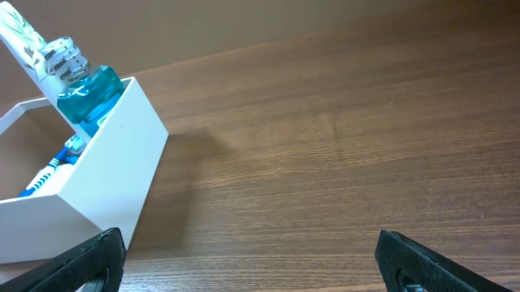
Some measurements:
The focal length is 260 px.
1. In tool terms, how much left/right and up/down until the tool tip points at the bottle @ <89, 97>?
18.0 centimeters left and 0.1 centimeters up to line up with the bottle @ <89, 97>.
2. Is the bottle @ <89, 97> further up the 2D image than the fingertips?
Yes.
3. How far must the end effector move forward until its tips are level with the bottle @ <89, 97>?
20.2 centimeters in the pointing direction.
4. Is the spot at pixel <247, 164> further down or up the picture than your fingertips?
The spot at pixel <247, 164> is further up in the picture.
